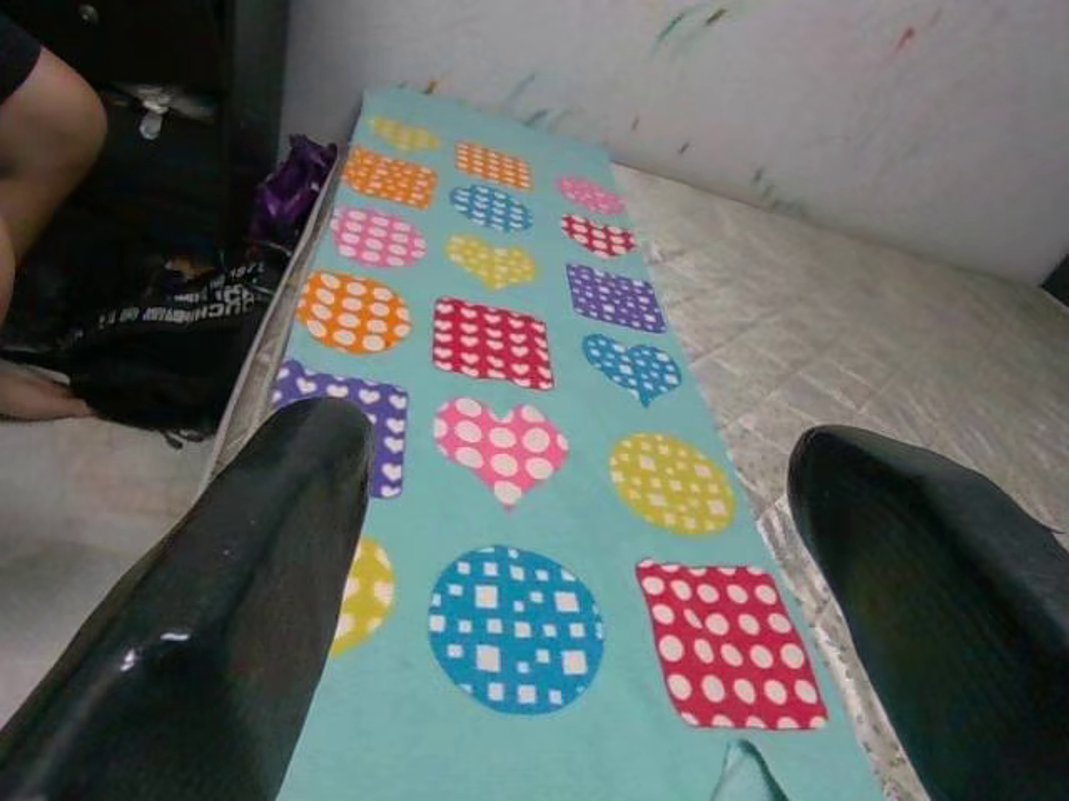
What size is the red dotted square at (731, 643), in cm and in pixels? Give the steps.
Actual span: about 13.9 cm
Opposite edges: (711, 566), (753, 726)
Apparent span = sqrt((753 - 711)^2 + (726 - 566)^2) = 165 px
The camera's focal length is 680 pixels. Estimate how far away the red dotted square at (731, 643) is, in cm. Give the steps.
Distance from the camera = focal length * actual span / apparent span = 680 * 13.9 / 165 = 57.3 cm
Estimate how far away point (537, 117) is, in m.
1.32
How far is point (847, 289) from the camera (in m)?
1.26
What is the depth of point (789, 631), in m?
0.58
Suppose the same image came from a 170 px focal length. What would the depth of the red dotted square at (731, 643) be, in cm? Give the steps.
Distance from the camera = focal length * actual span / apparent span = 170 * 13.9 / 165 = 14.3 cm
